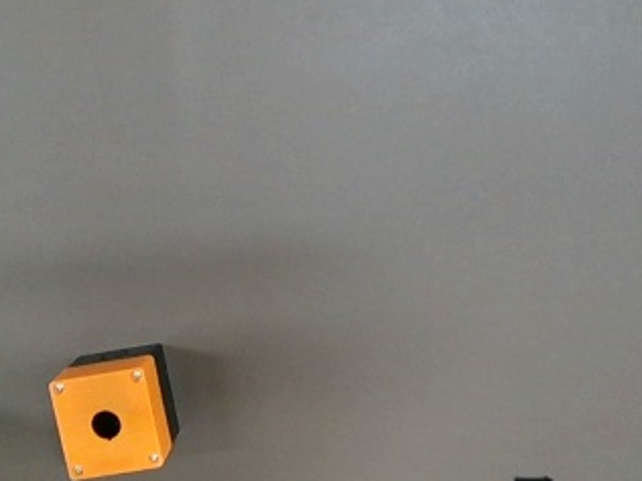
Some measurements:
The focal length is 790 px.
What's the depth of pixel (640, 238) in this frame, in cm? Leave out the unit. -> 61.1
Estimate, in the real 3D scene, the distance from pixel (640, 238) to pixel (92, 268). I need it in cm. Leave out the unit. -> 43.3
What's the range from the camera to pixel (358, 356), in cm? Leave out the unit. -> 63.4
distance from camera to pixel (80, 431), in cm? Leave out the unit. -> 58.6
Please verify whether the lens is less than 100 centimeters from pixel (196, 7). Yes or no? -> Yes.
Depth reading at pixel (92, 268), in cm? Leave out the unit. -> 62.9
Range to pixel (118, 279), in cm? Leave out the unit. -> 63.0
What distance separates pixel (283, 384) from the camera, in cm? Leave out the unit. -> 64.0
